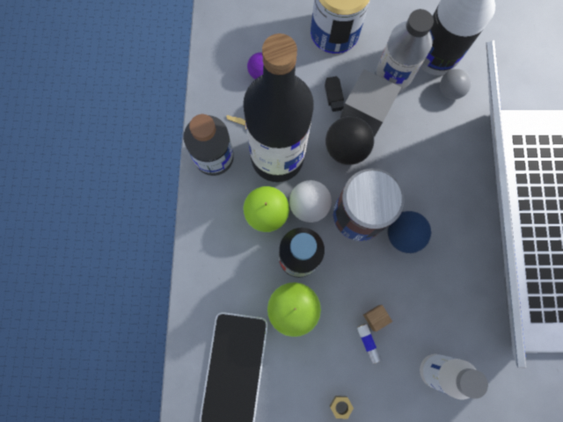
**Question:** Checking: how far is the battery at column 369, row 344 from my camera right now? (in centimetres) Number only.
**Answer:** 66.8

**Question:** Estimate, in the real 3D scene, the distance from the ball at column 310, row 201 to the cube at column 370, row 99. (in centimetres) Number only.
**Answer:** 16.4

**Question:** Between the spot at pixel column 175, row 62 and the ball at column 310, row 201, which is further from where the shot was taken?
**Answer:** spot at pixel column 175, row 62

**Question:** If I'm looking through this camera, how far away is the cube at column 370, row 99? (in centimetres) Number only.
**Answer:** 69.0

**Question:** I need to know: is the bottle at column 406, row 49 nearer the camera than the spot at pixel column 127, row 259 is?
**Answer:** Yep

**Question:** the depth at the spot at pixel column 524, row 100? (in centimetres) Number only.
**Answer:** 75.4

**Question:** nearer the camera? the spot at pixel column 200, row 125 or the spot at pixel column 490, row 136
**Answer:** spot at pixel column 200, row 125

